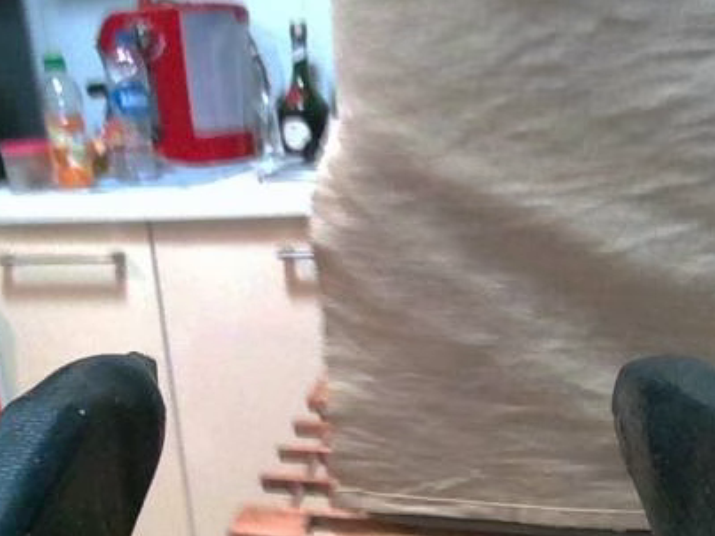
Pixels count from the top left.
Operator: What is the distance between the camera and the spot at column 478, row 242?
Robot: Close to 375 mm.
Operator: What distance is the spot at column 424, row 529 from the camera at?
Robot: 474 mm from the camera.
Operator: Tell me how far into the scene the spot at column 456, row 25 sits, measured from the camera.
Robot: I'd say 345 mm.
Operator: Please determine how far apart the spot at column 456, row 25 and the spot at column 424, row 529 are.
Robot: They're about 316 mm apart.
Operator: is the camera less than 40 mm away from the spot at column 696, row 460
True or false?
Robot: false
Operator: need distance the spot at column 478, row 242 to the spot at column 573, row 421
Robot: I get 122 mm.
